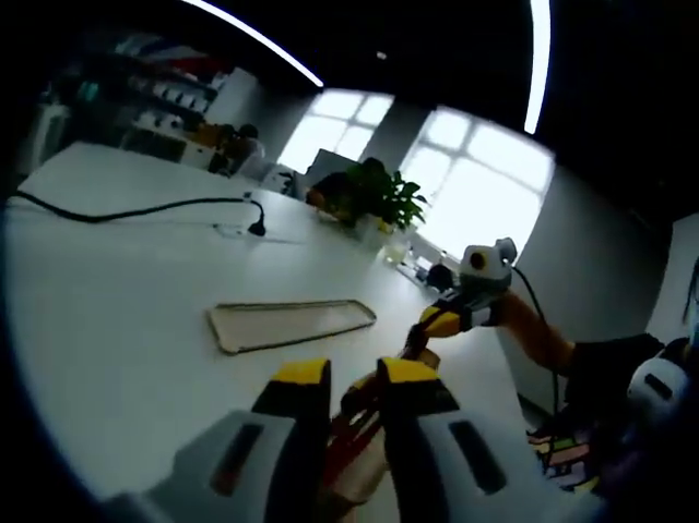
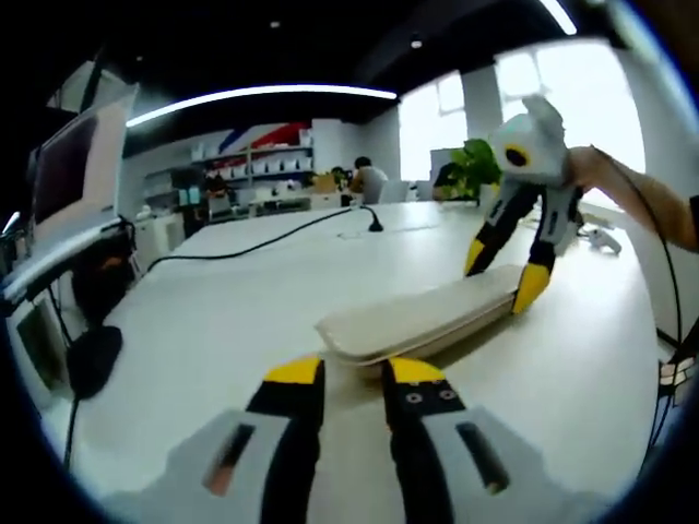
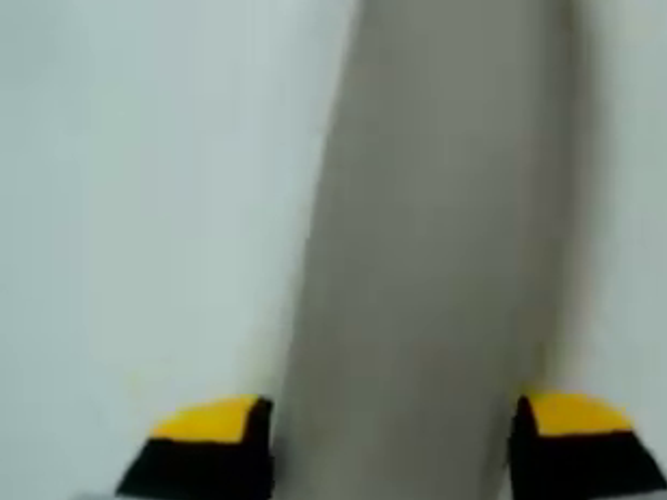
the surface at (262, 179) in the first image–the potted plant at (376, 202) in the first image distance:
2.05 meters
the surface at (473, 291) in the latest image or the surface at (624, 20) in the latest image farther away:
the surface at (624, 20) in the latest image
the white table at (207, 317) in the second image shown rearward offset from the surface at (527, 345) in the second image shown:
0.06 meters
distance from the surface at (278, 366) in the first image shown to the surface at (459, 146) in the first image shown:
2.93 meters
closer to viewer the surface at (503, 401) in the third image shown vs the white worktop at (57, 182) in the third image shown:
the surface at (503, 401) in the third image shown
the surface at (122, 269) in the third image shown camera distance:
0.14 meters
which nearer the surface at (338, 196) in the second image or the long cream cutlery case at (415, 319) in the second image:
the long cream cutlery case at (415, 319) in the second image
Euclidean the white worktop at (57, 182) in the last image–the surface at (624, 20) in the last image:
0.21 meters
